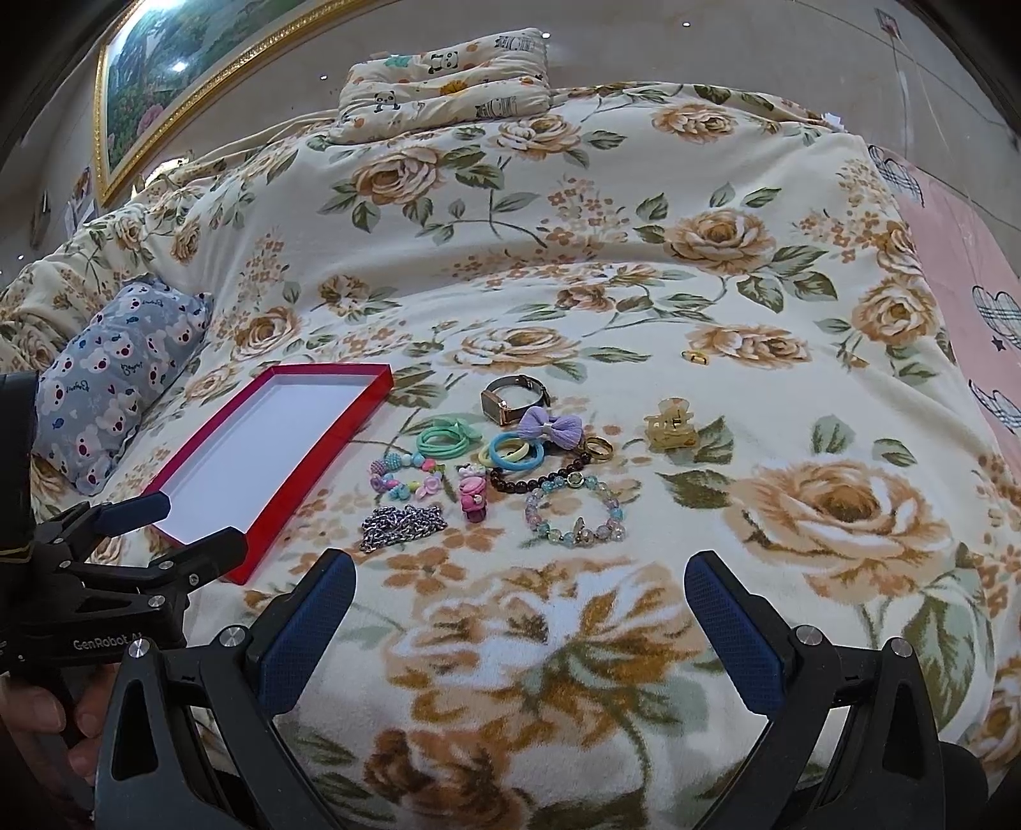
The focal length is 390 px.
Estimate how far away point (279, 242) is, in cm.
61.6
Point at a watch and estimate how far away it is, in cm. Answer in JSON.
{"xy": [498, 410], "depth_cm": 34.8}
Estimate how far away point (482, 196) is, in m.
0.592
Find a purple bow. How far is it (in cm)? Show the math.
Pixel: (536, 428)
Edge pixels: (521, 419), (582, 435)
Apparent span = sqrt((582 - 521)^2 + (435 - 419)^2) = 63 px
Actual span: about 5.0 cm
Depth = focal length * actual span / apparent span = 390 * 5.0 / 63 = 31.0 cm
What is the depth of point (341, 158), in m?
0.564
